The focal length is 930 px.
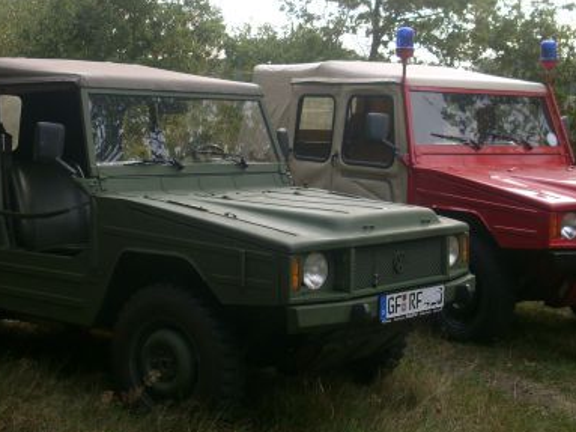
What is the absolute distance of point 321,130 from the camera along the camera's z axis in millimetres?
7918

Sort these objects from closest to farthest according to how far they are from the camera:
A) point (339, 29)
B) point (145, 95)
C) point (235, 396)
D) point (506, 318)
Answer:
point (235, 396) < point (145, 95) < point (506, 318) < point (339, 29)

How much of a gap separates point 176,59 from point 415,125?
41.2ft

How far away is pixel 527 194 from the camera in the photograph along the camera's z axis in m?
6.32

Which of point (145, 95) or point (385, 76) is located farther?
point (385, 76)

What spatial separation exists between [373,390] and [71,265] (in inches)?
72.8

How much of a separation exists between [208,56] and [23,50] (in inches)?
162

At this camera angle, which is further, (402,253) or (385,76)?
(385,76)

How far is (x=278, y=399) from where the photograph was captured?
498 cm

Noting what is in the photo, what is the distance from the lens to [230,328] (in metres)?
4.52

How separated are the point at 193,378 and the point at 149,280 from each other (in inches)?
25.9

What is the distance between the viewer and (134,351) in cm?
479

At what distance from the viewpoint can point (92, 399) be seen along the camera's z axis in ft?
16.2

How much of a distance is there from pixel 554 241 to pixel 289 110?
2.94 metres

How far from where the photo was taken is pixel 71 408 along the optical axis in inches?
188

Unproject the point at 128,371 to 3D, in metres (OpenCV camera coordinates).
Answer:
(-0.82, 0.79, 4.80)

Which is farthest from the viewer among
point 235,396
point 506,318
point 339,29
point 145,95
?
point 339,29

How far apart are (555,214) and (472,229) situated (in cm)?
72

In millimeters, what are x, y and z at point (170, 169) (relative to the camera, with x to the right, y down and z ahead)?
(-683, -272, 5380)

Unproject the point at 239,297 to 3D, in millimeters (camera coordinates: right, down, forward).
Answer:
(-223, 375, 4318)

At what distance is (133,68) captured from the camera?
236 inches

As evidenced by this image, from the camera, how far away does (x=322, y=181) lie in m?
7.78

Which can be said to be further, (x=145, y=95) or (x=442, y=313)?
(x=442, y=313)
